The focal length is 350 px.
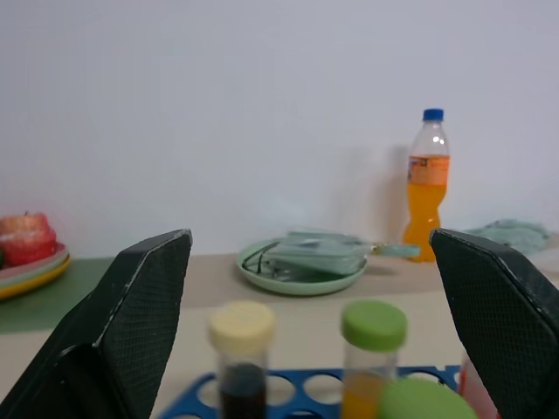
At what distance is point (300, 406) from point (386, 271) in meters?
0.358

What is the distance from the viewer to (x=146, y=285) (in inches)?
2.82

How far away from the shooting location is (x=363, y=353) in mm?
175

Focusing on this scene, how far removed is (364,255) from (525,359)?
0.423m

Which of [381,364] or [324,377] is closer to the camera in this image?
[381,364]

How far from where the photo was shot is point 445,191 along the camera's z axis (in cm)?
55.3

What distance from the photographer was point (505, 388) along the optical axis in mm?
70

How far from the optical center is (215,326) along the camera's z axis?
0.569 ft

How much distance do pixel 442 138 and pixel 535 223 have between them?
0.967 feet

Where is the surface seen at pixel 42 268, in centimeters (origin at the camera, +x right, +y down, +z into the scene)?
(-31.1, 7.6, 45.0)

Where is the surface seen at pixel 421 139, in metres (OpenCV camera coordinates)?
(0.228, -0.115, 0.551)

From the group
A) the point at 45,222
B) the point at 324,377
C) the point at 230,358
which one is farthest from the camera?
the point at 45,222

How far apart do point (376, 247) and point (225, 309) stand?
1.134 feet

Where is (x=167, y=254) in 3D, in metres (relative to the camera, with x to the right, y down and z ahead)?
(-0.027, 0.011, 0.084)

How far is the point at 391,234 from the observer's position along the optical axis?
0.641 m

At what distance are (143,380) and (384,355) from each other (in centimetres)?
13.6

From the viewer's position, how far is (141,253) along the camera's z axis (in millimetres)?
74

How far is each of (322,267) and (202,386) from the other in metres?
0.254

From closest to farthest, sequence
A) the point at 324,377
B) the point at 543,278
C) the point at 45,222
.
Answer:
the point at 543,278
the point at 324,377
the point at 45,222

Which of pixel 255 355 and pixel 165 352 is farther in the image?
pixel 255 355

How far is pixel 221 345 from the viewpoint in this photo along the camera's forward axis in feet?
0.557

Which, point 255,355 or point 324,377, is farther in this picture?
point 324,377

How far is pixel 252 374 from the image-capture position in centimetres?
17.8
